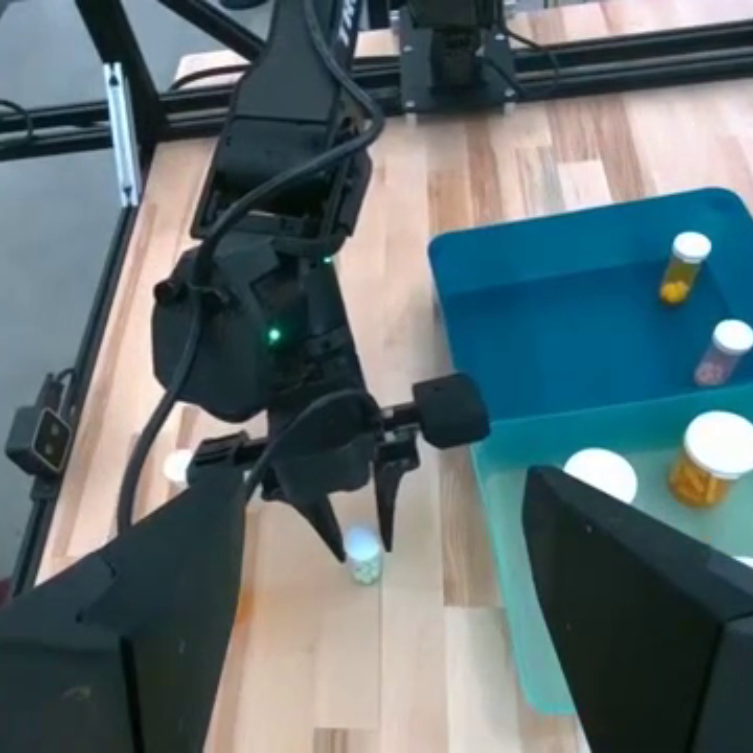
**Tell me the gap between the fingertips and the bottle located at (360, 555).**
Right now, the bottle located at (360, 555) is 35.0 cm from the gripper tips.

